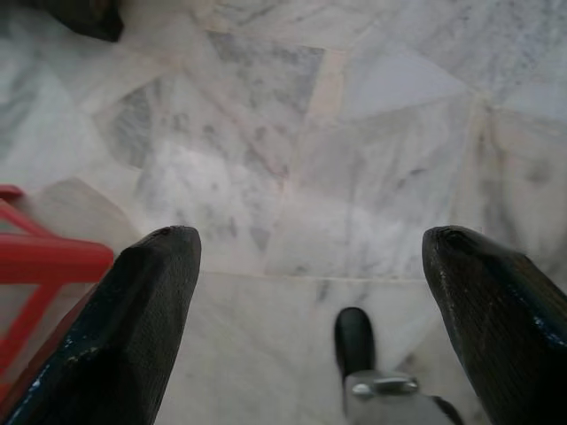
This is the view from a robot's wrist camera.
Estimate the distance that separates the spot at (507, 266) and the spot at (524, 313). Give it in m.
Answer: 0.011 metres
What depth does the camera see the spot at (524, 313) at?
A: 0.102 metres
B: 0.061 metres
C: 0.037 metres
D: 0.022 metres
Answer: B
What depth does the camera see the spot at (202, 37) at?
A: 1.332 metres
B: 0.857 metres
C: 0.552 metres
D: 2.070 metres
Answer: B
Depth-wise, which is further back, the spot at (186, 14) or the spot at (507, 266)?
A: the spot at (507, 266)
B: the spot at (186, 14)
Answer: B
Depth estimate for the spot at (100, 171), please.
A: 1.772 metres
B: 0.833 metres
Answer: B
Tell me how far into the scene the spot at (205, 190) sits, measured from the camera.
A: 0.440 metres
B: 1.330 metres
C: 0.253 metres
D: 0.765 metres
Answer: D
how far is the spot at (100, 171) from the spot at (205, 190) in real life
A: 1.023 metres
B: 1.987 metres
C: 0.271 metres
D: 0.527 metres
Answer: C
